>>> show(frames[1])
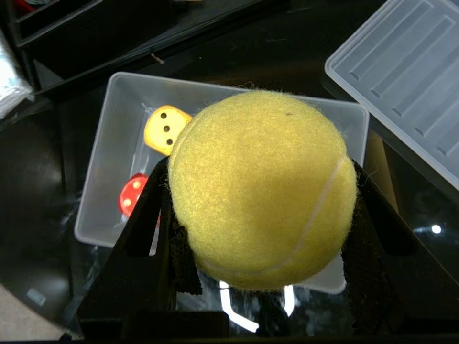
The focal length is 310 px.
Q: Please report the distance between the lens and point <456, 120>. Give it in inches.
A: 14.2 inches
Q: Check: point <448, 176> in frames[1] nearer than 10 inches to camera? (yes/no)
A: No
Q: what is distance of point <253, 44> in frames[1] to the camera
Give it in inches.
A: 15.7 inches
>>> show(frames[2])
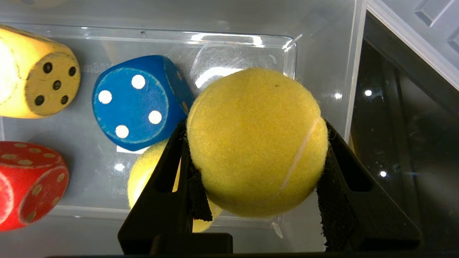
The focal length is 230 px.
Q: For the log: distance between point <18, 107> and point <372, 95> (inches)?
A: 9.8 inches
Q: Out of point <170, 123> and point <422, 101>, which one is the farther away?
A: Point <422, 101>
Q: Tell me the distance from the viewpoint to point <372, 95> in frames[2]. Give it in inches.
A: 7.3 inches
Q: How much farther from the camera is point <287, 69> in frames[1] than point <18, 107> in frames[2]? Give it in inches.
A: 9.8 inches
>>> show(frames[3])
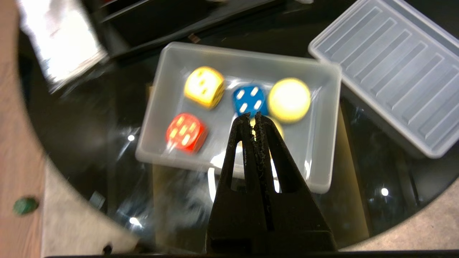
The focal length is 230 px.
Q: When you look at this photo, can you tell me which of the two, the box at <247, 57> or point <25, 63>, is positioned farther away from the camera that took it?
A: Point <25, 63>
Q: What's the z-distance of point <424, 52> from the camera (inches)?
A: 15.4 inches
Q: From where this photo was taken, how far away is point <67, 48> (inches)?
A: 16.6 inches
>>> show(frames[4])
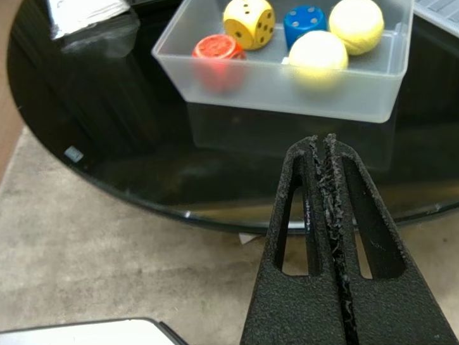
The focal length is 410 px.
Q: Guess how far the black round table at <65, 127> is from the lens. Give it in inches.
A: 20.2 inches
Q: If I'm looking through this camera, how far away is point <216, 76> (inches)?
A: 17.0 inches
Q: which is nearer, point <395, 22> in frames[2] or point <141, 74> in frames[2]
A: Point <141, 74> in frames[2]
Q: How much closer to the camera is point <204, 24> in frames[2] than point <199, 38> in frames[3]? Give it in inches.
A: 10.5 inches
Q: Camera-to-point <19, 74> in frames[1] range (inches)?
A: 16.0 inches
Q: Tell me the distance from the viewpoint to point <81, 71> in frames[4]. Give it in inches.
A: 22.4 inches
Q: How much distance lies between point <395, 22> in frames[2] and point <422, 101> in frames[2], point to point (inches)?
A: 2.6 inches
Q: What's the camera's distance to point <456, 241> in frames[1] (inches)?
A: 13.6 inches
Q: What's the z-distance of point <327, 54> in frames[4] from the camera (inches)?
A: 15.6 inches
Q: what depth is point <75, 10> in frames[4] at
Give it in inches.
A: 23.9 inches
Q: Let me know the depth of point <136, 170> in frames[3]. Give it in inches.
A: 15.7 inches
